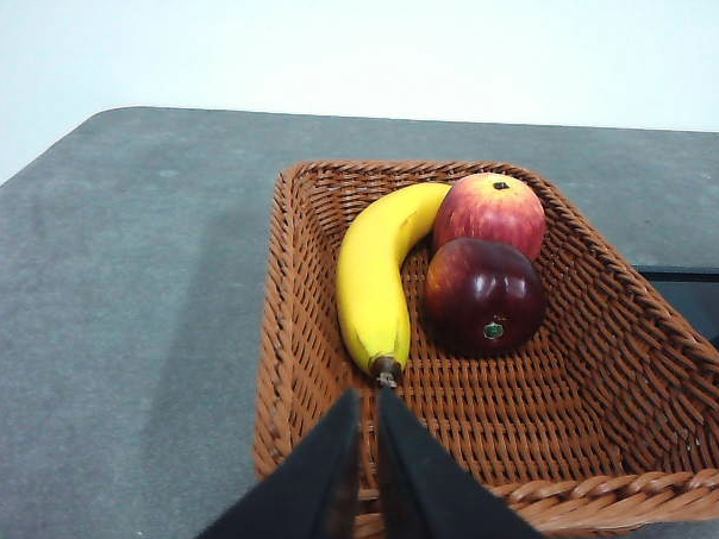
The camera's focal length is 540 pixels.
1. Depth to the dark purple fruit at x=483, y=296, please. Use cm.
That's 27.3 centimeters.
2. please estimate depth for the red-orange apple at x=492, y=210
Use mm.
The camera is 322 millimeters from the red-orange apple at x=492, y=210.
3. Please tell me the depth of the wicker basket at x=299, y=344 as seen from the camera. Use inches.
Depth: 9.4 inches.
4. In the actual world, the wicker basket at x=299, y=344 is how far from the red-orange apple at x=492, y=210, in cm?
Somewhere around 15.2 centimeters.
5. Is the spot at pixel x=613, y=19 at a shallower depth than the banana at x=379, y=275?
no
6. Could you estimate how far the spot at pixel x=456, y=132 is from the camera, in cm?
Looks like 67.8 centimeters.
